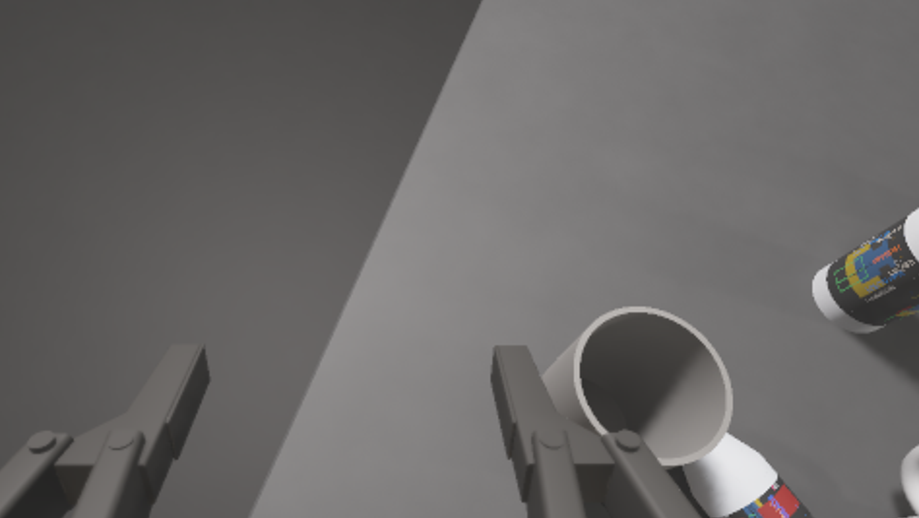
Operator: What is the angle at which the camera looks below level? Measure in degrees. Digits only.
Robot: 62
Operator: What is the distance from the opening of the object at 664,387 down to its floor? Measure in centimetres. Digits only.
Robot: 11.1
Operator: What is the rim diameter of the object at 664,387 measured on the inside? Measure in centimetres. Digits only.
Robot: 7.1
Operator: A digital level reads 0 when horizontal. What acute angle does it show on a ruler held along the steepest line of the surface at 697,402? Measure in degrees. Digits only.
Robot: 90
